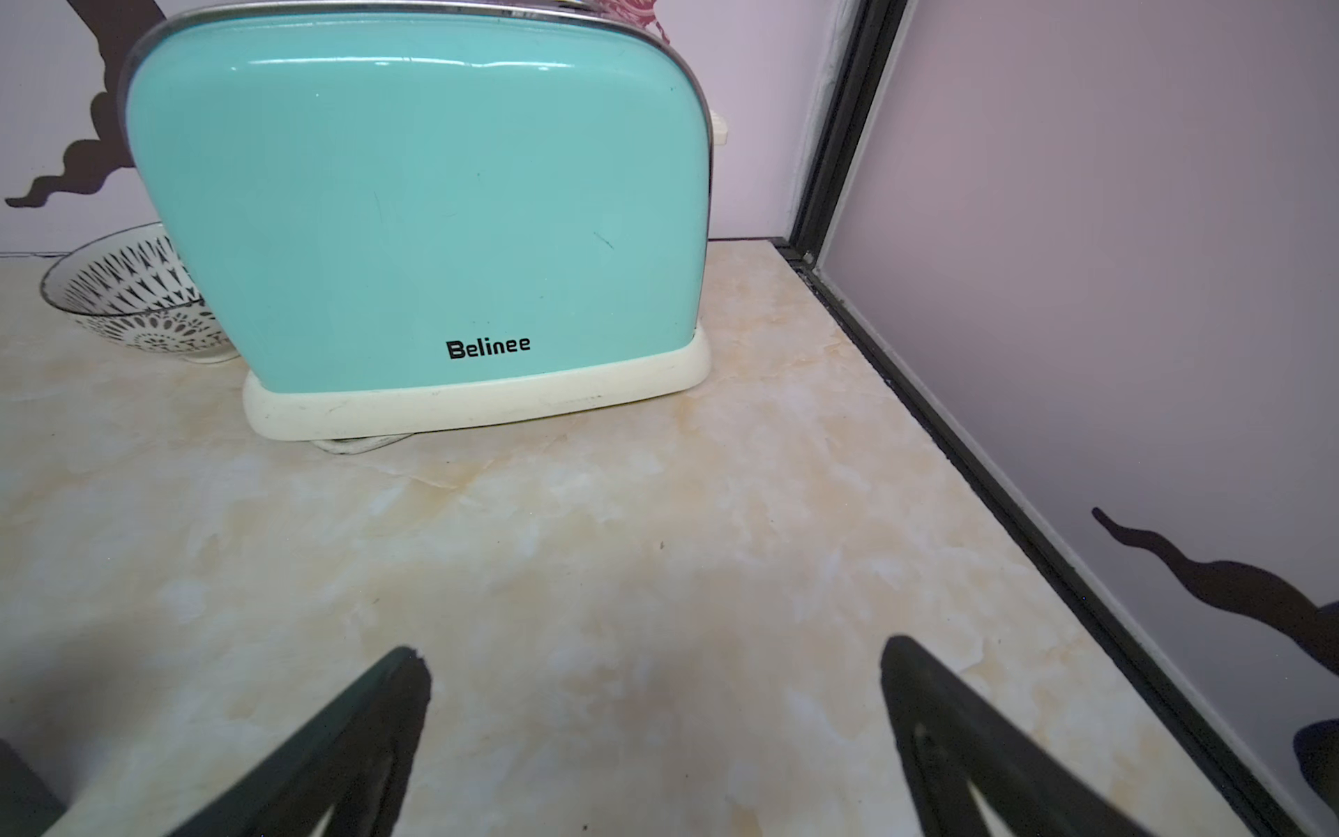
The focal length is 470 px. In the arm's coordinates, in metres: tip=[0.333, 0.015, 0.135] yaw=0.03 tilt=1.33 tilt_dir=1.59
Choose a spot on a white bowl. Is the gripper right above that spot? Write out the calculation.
White bowl: at (123, 286)
Where the gripper would land: (633, 817)
Error right in the image ≈ -0.346 m
Error up in the image ≈ 0.233 m
Image right, in the arm's axes = (cos(yaw), sin(yaw)) = (cos(0.03), sin(0.03)) = (1.000, 0.030)
Image up, in the arm's axes = (-sin(yaw), cos(yaw)) = (-0.030, 1.000)
Move = error right × image right + error up × image up = -0.346 × (1.000, 0.030) + 0.233 × (-0.030, 1.000) = (-0.353, 0.223) m
Goal = tip + move = (0.333, 0.015) + (-0.353, 0.223) = (-0.020, 0.238) m
Length of the move = √((-0.353)² + 0.223²) = 0.418 m
Lined up (within 0.02 m)? 0.418 ≥ 0.02, so no
